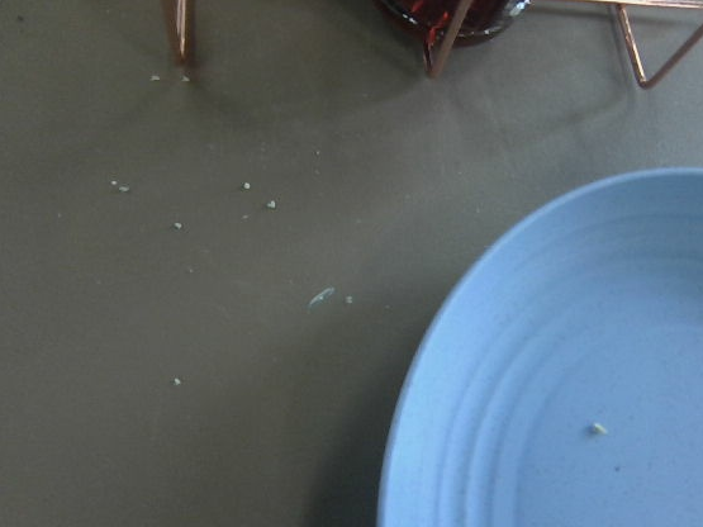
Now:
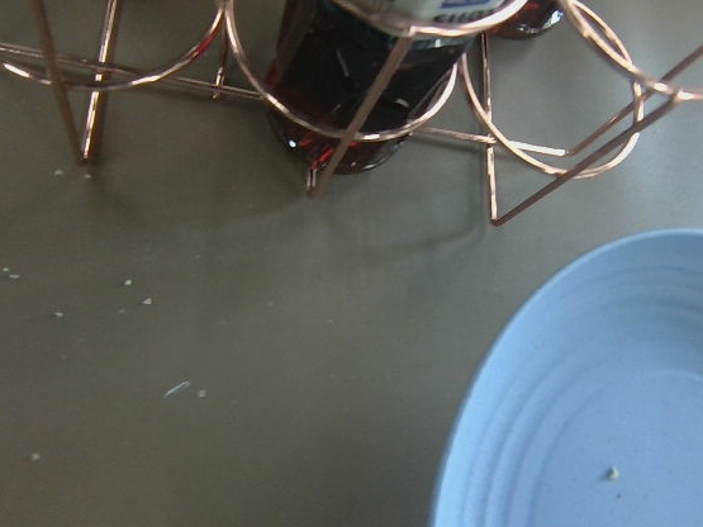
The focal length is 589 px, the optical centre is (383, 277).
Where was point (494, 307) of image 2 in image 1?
hidden
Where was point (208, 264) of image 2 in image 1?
[331, 159]
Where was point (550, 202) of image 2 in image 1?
[701, 61]
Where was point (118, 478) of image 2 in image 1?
[269, 402]
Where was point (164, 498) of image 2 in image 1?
[325, 422]
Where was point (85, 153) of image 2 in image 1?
[183, 56]
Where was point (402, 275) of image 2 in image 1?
[550, 154]
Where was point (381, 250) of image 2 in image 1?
[521, 128]
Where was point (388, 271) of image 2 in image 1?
[533, 151]
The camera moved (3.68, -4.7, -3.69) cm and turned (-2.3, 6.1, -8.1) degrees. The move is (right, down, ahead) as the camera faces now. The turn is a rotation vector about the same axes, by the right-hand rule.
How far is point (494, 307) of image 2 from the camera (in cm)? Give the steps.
In image 1: hidden, so can't triangulate
Estimated depth ~ 27.3 cm
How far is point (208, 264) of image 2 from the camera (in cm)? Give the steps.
In image 1: (331, 159)
Lens distortion: small
With the camera's turn undone = (331, 159) rotated by (2.3, -6.1, 8.1) degrees = (286, 122)
Shift in y = 122 - 264 = -142 px
Pixels from centre = 122 - 277 = -155 px
Depth = (focal length * move down - pixels from centre * move ahead) / shift = (589 * (-4.7) - (-155) * (-3.69)) / (-142) = (-2768.3 - 571.95) / (-142) = -3340.25 / (-142) = 23.5 cm
